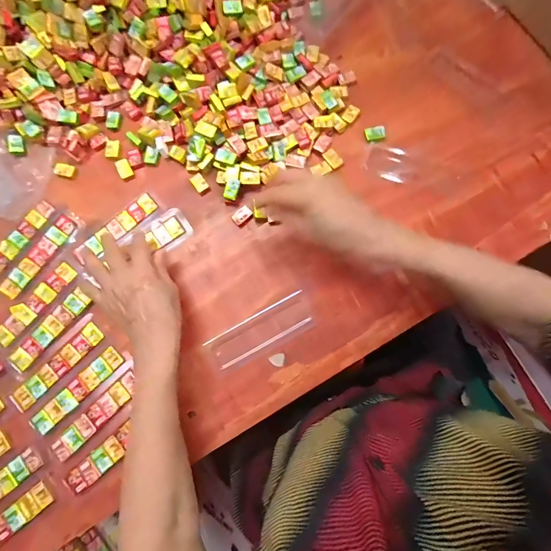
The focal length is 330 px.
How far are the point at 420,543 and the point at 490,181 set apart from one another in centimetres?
41.1

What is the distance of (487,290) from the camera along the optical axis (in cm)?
31.4

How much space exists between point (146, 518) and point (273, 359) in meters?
0.189

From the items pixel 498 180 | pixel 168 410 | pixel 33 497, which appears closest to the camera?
pixel 168 410

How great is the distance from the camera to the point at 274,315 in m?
0.410

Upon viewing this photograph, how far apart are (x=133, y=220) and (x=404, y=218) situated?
34.8 cm

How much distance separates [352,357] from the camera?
1.279 ft

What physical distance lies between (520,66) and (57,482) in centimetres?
77.9

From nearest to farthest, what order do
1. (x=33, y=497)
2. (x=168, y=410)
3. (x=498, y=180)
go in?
(x=168, y=410) < (x=33, y=497) < (x=498, y=180)

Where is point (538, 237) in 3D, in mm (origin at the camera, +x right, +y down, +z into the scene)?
(334, -48, 421)

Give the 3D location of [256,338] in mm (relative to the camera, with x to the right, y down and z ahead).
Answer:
(-23, 77, 403)

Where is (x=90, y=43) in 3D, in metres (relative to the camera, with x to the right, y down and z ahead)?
(-0.251, -0.314, 0.450)

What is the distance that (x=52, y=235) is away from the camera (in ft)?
1.402

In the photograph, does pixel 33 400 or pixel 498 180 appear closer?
pixel 33 400

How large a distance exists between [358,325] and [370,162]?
21.5cm

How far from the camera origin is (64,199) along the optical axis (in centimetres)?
44.1

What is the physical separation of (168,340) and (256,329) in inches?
4.17

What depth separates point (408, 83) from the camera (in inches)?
18.22

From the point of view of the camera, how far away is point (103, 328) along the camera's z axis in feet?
1.315

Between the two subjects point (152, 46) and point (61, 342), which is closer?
point (61, 342)

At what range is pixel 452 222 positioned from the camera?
1.390 feet

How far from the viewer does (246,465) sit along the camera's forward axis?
0.465m

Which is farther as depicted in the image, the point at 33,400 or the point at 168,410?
the point at 33,400
